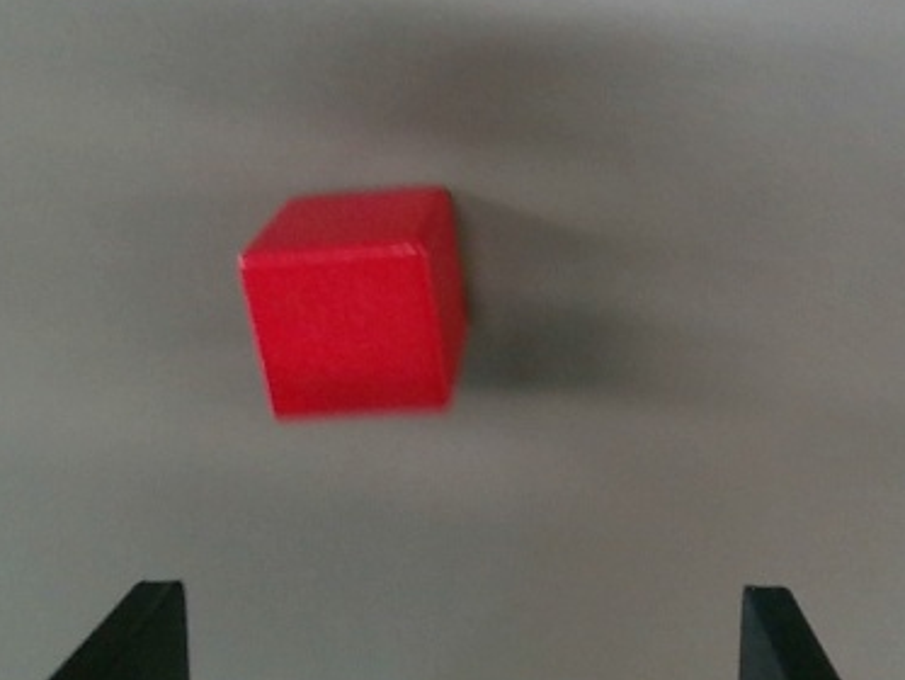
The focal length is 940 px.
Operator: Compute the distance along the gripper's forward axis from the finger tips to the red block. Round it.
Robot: 8cm.
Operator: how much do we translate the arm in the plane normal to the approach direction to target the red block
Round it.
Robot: 3cm to the left; 4cm up.
